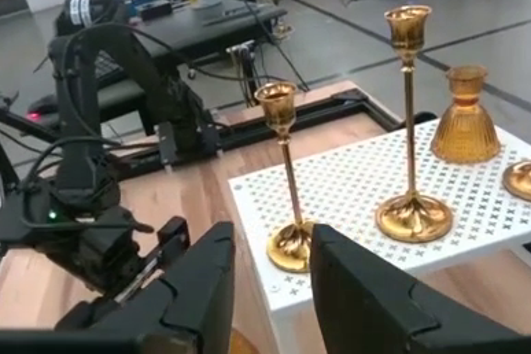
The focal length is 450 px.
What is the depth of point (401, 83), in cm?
306.8
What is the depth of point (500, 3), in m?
3.94
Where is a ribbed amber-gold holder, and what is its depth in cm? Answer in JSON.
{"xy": [467, 140], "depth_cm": 47.5}
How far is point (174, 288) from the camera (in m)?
0.07
